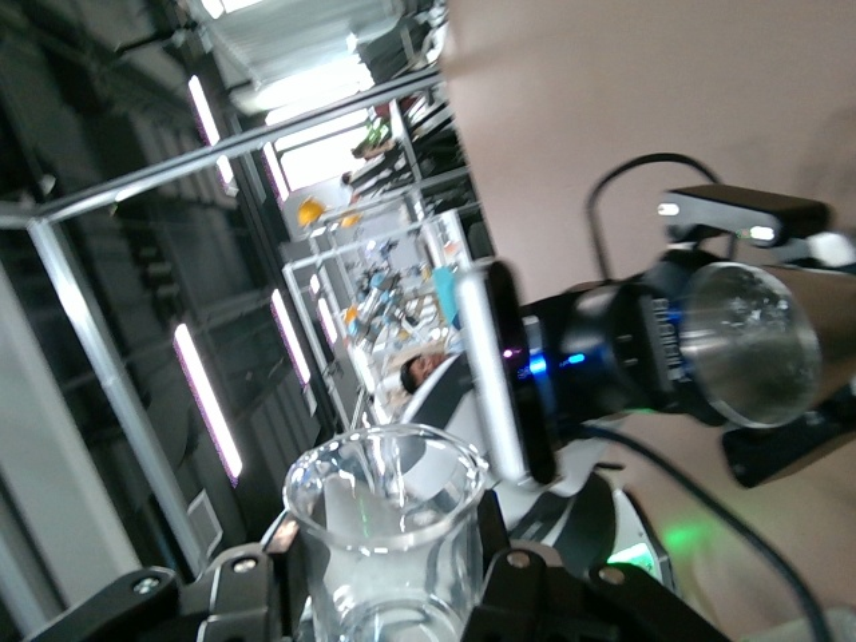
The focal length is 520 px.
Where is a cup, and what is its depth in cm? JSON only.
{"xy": [381, 500], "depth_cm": 15.5}
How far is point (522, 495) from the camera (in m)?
0.260
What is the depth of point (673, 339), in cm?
20.0
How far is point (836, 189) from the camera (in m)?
0.281
